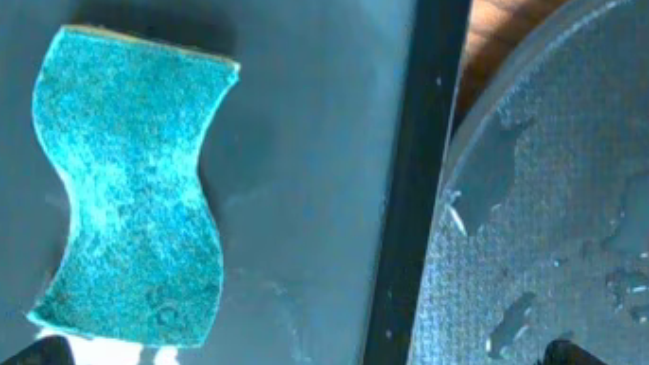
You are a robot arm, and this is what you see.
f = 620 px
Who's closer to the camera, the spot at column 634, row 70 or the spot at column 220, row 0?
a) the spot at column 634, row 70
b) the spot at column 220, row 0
b)
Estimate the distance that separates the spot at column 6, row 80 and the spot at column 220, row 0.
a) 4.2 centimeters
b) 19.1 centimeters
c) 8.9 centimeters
c)
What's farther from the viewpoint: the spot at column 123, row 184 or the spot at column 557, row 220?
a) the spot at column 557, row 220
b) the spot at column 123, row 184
a)
